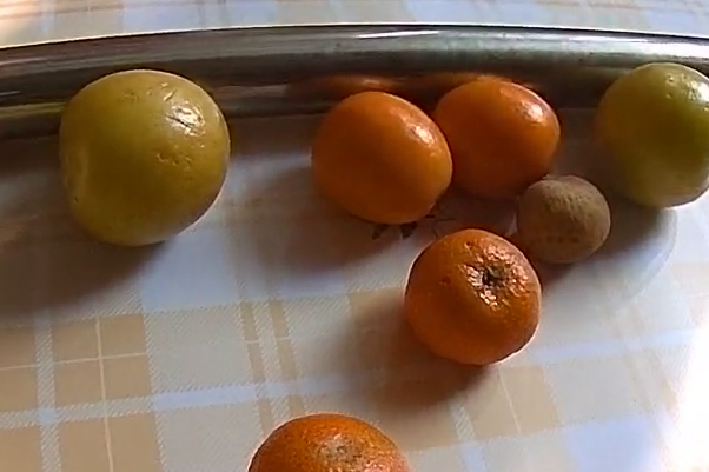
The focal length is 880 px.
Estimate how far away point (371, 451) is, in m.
0.193
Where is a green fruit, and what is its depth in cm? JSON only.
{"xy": [660, 127], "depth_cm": 25.9}
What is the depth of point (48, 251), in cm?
22.8
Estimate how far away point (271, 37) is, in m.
0.247
